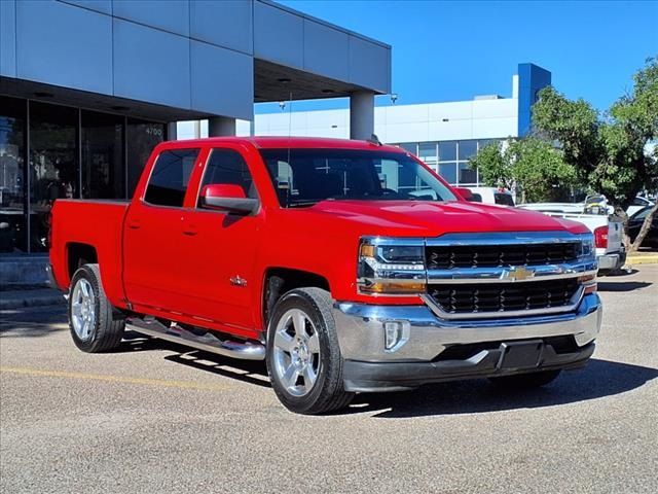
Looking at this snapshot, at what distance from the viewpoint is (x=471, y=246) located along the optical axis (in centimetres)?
554

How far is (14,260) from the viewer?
50.0 feet

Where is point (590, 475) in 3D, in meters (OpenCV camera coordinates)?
(1.45, 1.27, 4.68)

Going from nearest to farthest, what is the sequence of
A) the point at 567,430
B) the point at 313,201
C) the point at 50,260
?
the point at 567,430, the point at 313,201, the point at 50,260

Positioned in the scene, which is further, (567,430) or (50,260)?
(50,260)

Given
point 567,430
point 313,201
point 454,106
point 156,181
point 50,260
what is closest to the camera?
point 567,430

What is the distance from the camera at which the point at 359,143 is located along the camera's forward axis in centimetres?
752

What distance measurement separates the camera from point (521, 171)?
3222cm

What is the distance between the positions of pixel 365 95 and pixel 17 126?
408 inches

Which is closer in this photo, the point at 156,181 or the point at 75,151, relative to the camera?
the point at 156,181

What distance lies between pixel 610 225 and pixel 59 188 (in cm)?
1242

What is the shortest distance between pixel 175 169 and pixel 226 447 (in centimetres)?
325

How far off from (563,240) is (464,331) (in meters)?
1.10

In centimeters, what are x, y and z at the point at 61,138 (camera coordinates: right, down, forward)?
(-633, -256, 1994)

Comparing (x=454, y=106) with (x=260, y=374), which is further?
(x=454, y=106)

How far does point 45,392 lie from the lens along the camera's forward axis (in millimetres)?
6918

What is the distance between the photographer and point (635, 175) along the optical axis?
957 inches

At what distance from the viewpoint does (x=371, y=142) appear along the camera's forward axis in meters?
7.77

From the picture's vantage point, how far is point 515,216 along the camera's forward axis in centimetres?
602

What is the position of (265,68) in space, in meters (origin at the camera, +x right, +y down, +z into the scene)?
(-1.65, -4.66, 22.06)

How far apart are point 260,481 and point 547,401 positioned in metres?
2.71

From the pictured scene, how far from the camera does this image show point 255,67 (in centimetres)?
2195

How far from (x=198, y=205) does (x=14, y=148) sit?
13.1 meters
